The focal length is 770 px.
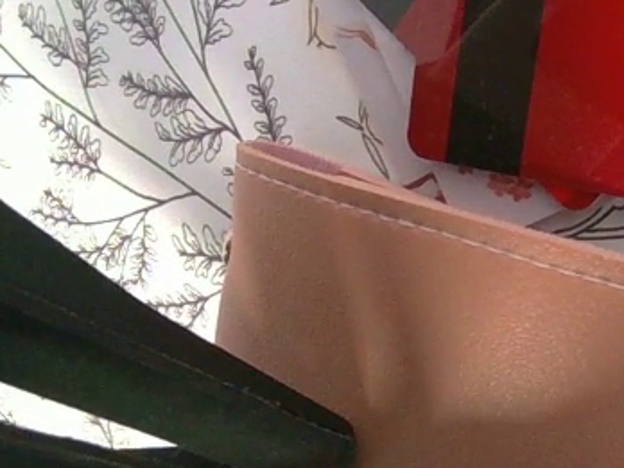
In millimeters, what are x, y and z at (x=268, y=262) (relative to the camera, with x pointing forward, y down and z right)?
(111, 4, -6)

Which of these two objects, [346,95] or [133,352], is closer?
[133,352]

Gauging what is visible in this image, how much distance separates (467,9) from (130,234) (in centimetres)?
8.1

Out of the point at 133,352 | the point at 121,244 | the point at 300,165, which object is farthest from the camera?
the point at 121,244

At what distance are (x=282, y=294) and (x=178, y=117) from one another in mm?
45

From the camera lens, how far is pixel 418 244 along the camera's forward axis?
0.309 ft

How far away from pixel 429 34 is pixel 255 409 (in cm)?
5.3

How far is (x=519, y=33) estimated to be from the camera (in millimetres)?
93

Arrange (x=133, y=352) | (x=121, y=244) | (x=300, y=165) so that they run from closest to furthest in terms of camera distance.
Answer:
(x=133, y=352) → (x=300, y=165) → (x=121, y=244)

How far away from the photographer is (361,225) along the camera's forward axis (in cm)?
9.9

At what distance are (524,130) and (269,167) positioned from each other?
3.6 cm

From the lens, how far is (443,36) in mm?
100

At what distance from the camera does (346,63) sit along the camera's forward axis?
115 mm

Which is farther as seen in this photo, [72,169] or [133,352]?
[72,169]

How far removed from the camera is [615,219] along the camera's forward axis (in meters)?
0.093

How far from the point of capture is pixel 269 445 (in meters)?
0.099

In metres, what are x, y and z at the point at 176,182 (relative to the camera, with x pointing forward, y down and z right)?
(0.142, -0.009, -0.023)

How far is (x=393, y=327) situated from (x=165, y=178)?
62mm

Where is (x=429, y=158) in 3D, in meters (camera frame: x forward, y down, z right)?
(0.103, -0.010, 0.016)

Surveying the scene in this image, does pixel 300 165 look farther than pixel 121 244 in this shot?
No

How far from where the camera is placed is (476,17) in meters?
0.097

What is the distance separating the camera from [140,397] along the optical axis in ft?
0.293
